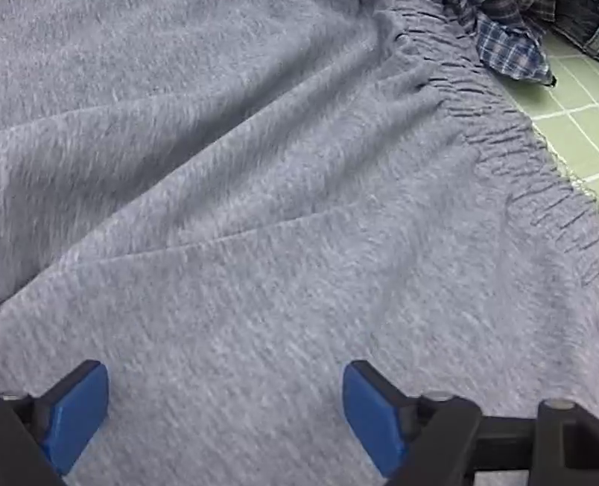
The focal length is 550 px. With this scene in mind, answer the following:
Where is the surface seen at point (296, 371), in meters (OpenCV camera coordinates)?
(-0.001, 0.041, 0.177)

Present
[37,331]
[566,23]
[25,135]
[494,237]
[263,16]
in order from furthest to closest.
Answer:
[566,23]
[263,16]
[494,237]
[25,135]
[37,331]

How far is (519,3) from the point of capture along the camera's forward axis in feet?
1.09

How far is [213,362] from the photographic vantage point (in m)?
0.17

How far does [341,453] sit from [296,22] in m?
0.22

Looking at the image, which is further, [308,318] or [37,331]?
[308,318]

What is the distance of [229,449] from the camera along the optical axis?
162 millimetres

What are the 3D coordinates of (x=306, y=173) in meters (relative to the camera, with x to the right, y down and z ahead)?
(0.003, -0.027, 0.215)

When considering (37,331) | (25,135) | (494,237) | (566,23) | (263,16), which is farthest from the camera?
(566,23)

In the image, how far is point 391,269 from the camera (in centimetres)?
20.5

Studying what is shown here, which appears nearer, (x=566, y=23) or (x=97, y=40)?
(x=97, y=40)

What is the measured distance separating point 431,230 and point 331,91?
0.271 feet

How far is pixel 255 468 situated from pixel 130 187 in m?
0.11

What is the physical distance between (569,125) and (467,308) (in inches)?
6.93

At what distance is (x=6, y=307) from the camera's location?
0.16 metres

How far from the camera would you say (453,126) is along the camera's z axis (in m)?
0.26

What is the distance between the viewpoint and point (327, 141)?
0.23m

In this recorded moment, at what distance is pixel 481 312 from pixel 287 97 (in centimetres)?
12.1

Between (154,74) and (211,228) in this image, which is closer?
(211,228)

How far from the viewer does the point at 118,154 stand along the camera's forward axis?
7.82 inches

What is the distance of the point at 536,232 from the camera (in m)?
0.23

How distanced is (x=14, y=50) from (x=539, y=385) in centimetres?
28.7

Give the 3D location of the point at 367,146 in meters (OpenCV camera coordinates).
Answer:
(0.029, -0.040, 0.230)
